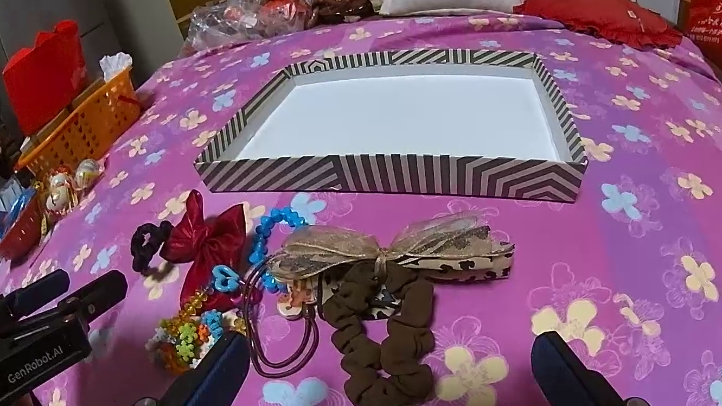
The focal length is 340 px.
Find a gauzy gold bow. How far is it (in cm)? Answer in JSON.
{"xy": [453, 247], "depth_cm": 17.3}
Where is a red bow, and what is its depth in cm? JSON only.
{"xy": [209, 244], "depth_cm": 22.2}
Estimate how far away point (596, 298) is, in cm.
17.2
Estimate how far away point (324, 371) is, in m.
0.173
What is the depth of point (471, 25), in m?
0.486
